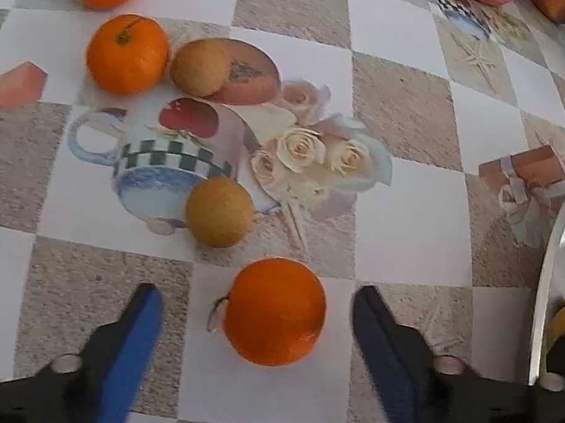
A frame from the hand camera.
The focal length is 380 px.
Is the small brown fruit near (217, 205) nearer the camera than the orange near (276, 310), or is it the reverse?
That's the orange.
